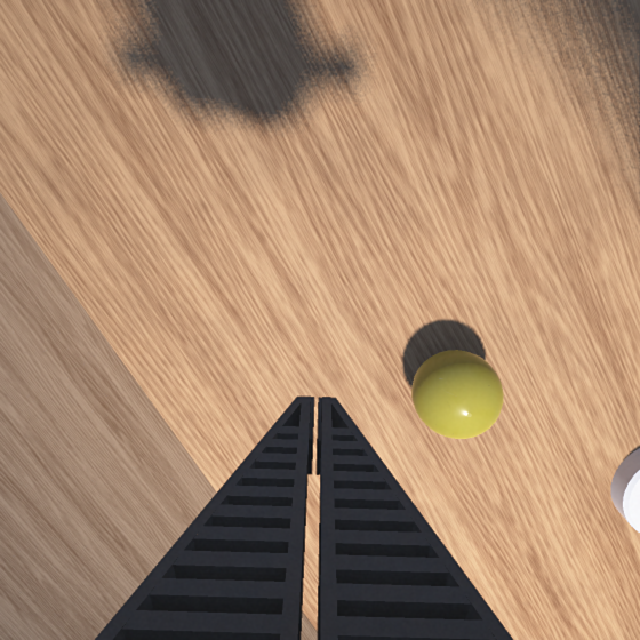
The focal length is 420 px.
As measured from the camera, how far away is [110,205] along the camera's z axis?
32.7cm

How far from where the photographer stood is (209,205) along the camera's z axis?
1.064ft

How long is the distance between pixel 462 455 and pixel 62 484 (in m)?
1.469

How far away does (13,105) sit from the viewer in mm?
310

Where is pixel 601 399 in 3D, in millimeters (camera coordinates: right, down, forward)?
(237, 67, 355)

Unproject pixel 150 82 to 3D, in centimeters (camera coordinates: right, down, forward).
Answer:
(-12.2, -17.0, 30.2)

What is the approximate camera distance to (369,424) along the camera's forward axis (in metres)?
0.371

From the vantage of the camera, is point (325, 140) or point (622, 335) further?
point (622, 335)

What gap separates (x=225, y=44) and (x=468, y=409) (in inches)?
11.98

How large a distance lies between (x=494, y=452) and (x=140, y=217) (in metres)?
0.357

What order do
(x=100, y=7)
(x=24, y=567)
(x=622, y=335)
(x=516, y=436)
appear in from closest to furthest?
(x=100, y=7), (x=622, y=335), (x=516, y=436), (x=24, y=567)

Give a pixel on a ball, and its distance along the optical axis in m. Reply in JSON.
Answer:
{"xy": [457, 394], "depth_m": 0.291}

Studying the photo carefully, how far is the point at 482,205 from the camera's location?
0.316 m

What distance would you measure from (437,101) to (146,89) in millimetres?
208

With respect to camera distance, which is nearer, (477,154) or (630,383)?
(477,154)

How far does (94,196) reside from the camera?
0.326 meters

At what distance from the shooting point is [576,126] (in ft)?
0.982

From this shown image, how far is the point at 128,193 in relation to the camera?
1.065ft
